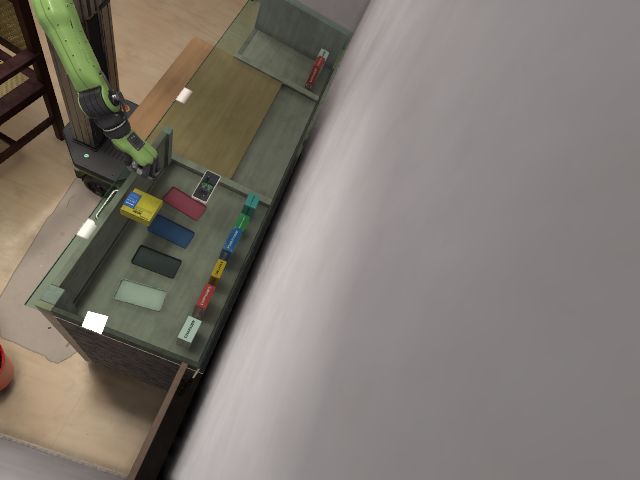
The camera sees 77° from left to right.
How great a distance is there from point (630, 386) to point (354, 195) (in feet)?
1.274

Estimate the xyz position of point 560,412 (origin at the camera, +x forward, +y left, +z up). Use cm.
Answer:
(10.5, -6.2, -4.5)

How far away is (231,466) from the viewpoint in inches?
17.68

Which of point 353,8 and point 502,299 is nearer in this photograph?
point 502,299

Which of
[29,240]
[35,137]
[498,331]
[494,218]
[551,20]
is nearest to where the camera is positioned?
[498,331]

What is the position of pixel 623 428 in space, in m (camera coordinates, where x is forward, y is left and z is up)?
(0.089, -0.067, -0.041)

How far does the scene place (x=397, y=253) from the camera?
10.30 inches

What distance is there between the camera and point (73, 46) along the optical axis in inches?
34.59

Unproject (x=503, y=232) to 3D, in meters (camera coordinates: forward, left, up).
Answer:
(0.163, -0.074, 0.003)

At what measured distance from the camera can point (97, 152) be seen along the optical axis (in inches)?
81.70

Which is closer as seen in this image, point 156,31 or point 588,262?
point 588,262

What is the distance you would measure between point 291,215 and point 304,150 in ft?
4.205

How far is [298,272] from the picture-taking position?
1.987ft

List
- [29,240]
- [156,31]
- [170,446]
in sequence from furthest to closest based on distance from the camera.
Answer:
[156,31]
[29,240]
[170,446]

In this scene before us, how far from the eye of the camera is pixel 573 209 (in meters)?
0.132

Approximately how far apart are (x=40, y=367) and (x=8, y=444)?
36.9 cm

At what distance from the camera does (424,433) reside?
0.154 m

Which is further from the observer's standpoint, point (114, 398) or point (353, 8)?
point (353, 8)

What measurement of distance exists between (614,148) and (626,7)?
0.223 feet

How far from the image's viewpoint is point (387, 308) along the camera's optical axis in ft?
0.781

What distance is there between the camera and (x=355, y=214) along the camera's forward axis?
42.2 cm

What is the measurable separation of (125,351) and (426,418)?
1335mm

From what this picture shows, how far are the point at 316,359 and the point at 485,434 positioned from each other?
0.211 m
